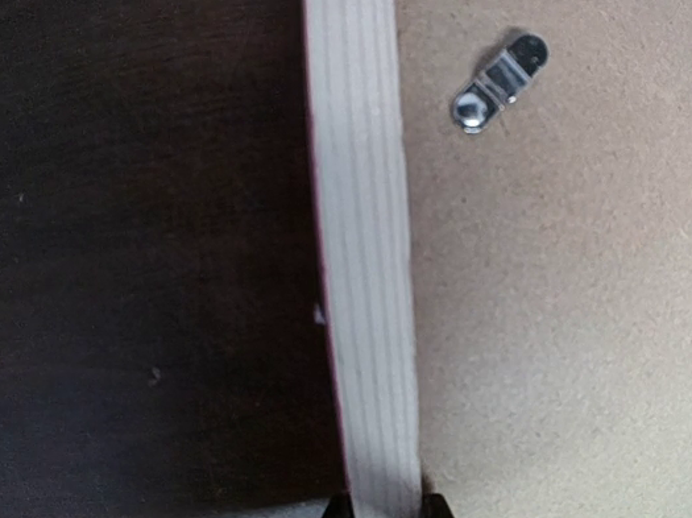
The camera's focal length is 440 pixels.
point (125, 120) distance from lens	81 mm
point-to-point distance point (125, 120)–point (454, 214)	70 mm
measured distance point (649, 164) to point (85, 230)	130 mm
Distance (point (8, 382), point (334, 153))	95 mm
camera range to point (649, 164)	90 mm
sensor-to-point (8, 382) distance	86 mm
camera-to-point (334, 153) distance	76 mm
